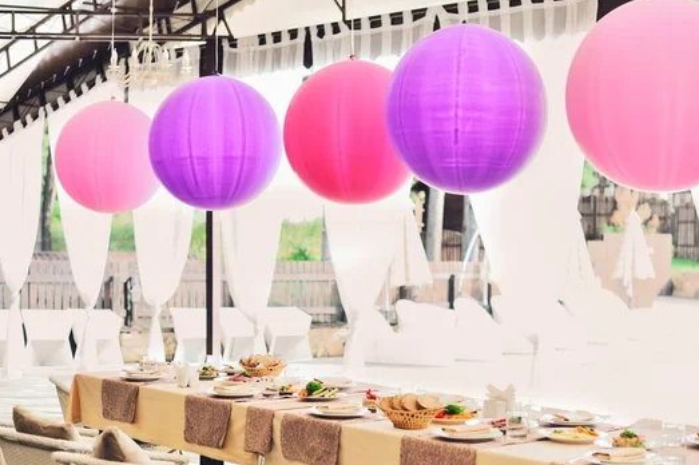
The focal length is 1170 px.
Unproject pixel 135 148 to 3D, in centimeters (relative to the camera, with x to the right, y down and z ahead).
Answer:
(-107, -42, 590)

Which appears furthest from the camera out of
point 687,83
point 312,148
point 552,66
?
point 552,66

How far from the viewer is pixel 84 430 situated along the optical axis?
5.55 m

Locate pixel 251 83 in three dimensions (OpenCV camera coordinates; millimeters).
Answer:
(-761, -1163, 9144)

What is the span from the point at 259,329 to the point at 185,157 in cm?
433

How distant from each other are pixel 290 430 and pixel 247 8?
16.4ft

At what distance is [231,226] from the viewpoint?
9.27 metres

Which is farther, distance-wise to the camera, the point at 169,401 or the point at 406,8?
the point at 406,8

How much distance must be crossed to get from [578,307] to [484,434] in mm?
8805

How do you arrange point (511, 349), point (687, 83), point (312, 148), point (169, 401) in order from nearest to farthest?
point (687, 83) → point (312, 148) → point (169, 401) → point (511, 349)

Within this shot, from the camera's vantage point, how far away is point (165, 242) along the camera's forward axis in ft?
34.0

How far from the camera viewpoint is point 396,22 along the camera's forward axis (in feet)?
25.9

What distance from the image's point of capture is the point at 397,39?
789cm

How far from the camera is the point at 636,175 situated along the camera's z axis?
12.0 feet

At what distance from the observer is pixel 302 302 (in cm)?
1470

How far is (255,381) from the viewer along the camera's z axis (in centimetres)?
580

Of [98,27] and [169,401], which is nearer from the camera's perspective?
[169,401]

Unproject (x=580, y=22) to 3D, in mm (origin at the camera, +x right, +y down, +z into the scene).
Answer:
(1342, -1222, 6772)

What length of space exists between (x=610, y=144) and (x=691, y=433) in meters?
1.19

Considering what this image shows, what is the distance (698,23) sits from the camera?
348 centimetres

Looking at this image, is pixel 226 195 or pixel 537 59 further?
pixel 537 59

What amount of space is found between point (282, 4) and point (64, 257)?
35.4 ft

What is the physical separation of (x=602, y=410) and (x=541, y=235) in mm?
1236
